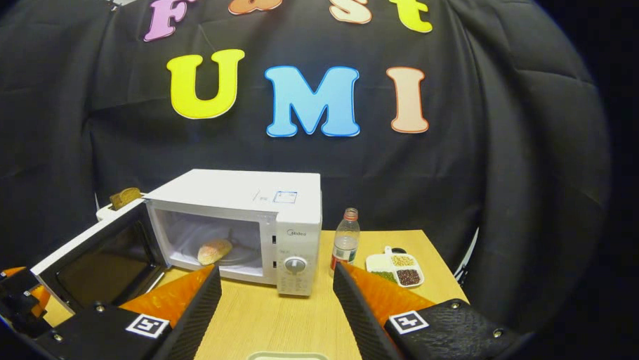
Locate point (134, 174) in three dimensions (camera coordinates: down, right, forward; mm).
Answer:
(-22, -800, 745)

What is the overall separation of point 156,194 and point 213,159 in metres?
0.399

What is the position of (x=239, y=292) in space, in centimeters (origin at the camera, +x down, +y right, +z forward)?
(31.0, -17.6, 45.4)

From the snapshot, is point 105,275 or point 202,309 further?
point 105,275

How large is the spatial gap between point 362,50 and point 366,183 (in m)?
0.584

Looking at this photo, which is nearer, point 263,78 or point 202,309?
point 202,309

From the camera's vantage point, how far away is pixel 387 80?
763 millimetres

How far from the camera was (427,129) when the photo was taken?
80.9 centimetres

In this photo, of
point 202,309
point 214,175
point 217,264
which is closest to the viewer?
point 202,309

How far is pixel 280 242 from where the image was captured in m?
0.393

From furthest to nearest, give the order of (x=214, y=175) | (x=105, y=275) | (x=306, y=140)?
(x=306, y=140)
(x=214, y=175)
(x=105, y=275)

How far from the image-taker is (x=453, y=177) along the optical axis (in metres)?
0.846

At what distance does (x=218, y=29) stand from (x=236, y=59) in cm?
20.0

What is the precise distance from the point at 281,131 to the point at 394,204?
0.548 m

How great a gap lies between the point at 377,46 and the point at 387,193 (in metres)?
0.662

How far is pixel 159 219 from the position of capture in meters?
0.420

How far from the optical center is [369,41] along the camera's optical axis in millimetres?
720

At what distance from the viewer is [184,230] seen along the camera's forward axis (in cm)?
50.0

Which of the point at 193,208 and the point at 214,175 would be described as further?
the point at 214,175

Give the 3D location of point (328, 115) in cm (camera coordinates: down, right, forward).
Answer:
(-26.3, 4.1, 79.3)

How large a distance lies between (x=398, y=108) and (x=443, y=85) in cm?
26.0

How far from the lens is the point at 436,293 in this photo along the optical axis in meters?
0.466

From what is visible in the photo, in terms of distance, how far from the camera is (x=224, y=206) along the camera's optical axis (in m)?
0.410
